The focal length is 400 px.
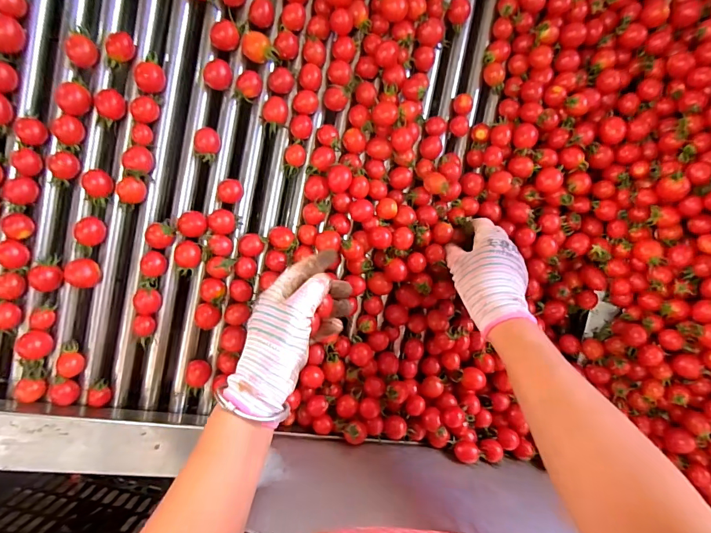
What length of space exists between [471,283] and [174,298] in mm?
334

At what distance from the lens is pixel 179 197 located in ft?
1.476

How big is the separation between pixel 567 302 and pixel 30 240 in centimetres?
63.8

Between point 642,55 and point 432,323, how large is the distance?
0.428 m

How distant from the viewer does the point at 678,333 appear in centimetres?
47.8

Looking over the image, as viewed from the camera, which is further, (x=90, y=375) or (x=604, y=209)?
(x=604, y=209)

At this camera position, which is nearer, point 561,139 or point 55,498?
point 561,139

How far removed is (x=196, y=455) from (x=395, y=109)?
15.38 inches

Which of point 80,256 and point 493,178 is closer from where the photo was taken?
point 80,256

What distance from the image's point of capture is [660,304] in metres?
0.491

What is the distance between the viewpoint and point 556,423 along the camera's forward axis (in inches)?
13.58

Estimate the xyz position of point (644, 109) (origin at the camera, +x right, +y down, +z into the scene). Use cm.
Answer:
(36.6, -19.9, 50.9)

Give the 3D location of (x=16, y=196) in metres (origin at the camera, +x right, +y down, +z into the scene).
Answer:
(-0.336, -0.070, 0.399)

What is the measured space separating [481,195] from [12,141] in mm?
515

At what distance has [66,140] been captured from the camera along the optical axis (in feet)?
1.322

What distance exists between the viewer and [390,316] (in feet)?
1.676

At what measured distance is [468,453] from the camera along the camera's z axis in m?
0.489

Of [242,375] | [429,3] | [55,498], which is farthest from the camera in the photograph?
[55,498]

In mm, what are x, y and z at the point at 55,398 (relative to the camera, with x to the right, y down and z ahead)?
(-316, 140, 424)

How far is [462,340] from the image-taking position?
0.509 m

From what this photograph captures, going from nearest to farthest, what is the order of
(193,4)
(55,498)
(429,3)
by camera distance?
(193,4) < (429,3) < (55,498)

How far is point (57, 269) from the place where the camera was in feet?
1.363

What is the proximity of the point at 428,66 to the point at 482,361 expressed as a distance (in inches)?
14.86
